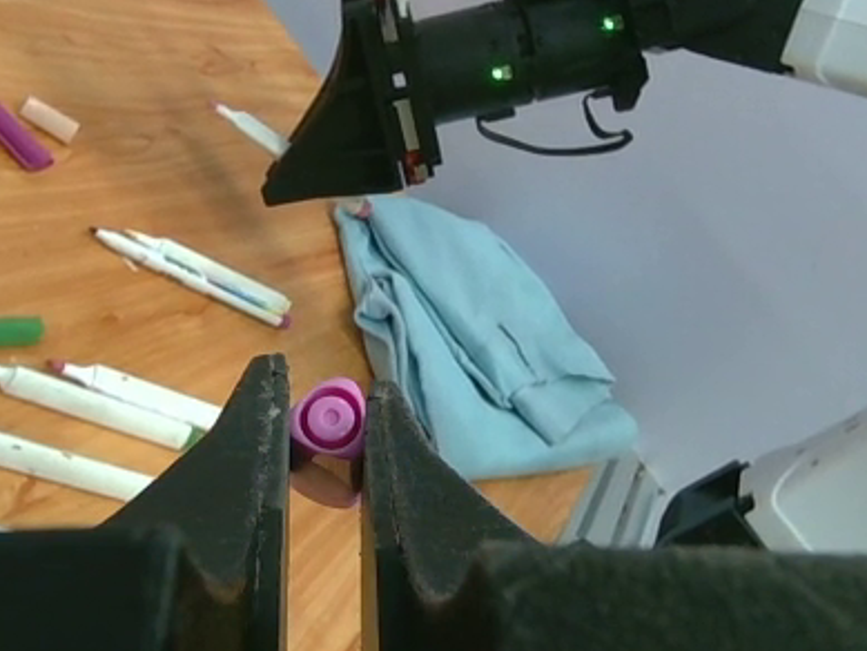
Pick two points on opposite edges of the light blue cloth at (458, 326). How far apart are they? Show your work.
Real size ≈ 23.3 cm
Edges: (370, 211), (564, 466)
Size in pixels = √((564 - 370)² + (466 - 211)²) = 320 px
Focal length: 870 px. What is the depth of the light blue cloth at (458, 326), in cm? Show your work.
Distance = focal length · real size / size in pixels = 870 · 23.3 / 320 = 63.3 cm
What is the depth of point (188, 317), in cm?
46.5
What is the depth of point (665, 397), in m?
0.787
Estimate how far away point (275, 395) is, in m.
0.125
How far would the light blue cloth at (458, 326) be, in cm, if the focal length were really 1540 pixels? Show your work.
Distance = focal length · real size / size in pixels = 1540 · 23.3 / 320 = 112.1 cm
